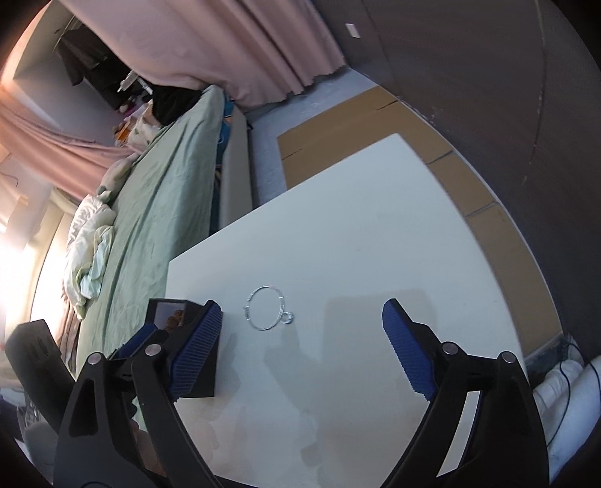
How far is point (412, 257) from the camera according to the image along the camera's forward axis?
191 millimetres

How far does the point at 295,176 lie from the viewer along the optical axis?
1035 millimetres

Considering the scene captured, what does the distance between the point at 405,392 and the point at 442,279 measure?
3.90 inches

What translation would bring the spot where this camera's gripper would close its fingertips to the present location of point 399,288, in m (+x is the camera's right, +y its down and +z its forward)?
(0.085, 0.005, 0.057)

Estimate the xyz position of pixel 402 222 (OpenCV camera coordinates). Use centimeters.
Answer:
(9.9, -1.8, 20.9)

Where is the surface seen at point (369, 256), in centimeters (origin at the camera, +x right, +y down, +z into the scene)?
(6.5, 1.5, 21.4)

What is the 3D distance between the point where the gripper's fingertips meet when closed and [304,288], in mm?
108

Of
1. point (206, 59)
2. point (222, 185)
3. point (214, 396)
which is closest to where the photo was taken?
point (214, 396)

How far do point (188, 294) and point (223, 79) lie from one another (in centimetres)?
147.3

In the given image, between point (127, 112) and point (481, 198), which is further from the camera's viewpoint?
point (127, 112)

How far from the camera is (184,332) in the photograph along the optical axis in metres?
0.083

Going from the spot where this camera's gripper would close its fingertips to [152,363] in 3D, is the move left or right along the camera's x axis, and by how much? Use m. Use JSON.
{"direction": "left", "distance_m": 0.054}

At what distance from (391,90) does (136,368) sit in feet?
4.314

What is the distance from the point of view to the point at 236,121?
3.920 ft

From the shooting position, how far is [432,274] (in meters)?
0.174

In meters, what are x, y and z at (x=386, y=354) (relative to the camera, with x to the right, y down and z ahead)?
(0.072, 0.095, 0.167)

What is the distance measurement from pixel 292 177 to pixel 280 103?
877mm

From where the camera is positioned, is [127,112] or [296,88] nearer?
[296,88]

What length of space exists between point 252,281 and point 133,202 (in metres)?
0.944

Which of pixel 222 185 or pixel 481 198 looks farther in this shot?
pixel 222 185

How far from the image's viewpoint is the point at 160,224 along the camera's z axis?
525 millimetres

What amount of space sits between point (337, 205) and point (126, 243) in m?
0.744

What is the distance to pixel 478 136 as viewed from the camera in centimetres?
48.5

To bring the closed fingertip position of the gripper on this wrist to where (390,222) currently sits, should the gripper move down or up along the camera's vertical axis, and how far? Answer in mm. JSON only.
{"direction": "up", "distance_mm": 54}

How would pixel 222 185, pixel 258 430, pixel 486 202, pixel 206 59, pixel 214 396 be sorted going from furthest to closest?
pixel 206 59
pixel 222 185
pixel 486 202
pixel 214 396
pixel 258 430

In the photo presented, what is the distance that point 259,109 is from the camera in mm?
1503

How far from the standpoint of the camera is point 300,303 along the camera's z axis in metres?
0.232
